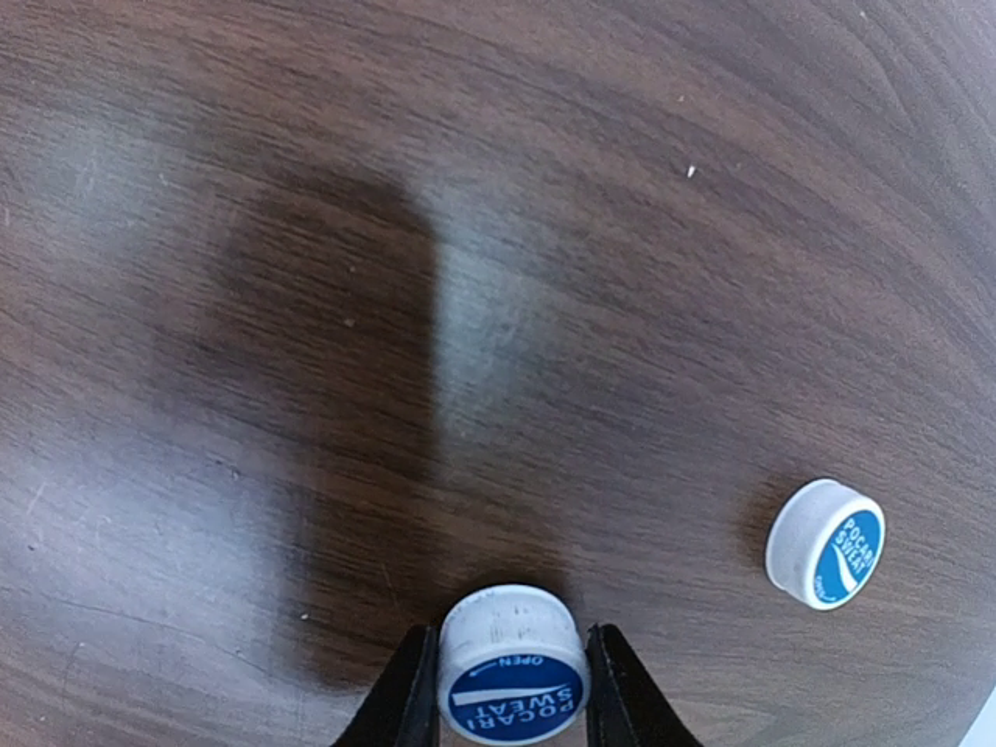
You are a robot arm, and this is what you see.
the white cap at (828, 533) along-axis offset from the jaw tips: 0.013m
the white cap at (828, 533) left-right offset from the fingertips: 0.070m to the right
hand-cam up/down offset from the tool axis to the white cap at (828, 533): 0.014m up
